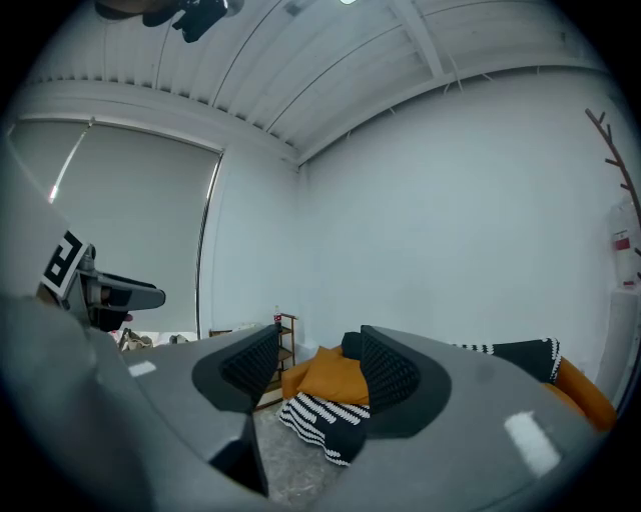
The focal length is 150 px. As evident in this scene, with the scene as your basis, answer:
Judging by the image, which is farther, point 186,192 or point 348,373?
point 186,192

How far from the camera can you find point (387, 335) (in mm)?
74

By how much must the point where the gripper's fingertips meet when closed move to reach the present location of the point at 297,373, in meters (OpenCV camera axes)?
(-0.129, 0.683, 0.672)

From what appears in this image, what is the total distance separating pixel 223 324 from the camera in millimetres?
1097

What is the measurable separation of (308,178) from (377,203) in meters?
1.114

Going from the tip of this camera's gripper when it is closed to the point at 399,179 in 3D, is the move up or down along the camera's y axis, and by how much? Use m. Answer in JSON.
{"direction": "up", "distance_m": 0.666}

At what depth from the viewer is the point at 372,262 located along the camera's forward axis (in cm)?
119.3

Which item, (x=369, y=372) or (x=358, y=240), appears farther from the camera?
(x=358, y=240)

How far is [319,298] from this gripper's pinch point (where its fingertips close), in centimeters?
149.0

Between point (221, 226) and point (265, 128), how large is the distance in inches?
51.30

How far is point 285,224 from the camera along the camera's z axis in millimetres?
1719

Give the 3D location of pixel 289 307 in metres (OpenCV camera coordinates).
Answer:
(-0.334, 0.594, 1.594)

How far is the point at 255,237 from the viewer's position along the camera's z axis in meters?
1.433

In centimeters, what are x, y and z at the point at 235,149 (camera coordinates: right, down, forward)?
(-93.0, -115.3, 134.5)

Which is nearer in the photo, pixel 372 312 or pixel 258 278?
pixel 372 312

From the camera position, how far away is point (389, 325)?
102.3 cm

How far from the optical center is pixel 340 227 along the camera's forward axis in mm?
1465

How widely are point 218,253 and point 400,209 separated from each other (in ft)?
5.057

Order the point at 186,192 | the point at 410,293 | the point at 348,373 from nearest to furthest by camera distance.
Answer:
the point at 348,373 < the point at 410,293 < the point at 186,192

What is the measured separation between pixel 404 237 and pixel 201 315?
169.7 cm

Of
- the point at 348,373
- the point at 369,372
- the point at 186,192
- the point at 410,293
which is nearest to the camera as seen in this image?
the point at 369,372

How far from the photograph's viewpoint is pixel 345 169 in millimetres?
1505

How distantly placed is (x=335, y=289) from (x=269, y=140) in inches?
74.84

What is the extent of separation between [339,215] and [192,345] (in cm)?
152.6

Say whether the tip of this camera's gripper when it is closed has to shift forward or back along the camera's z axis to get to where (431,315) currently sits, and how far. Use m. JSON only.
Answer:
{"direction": "forward", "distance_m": 0.725}

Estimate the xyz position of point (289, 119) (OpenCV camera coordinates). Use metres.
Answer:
(-0.345, -1.532, 1.369)

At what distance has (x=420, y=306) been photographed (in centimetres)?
89.4
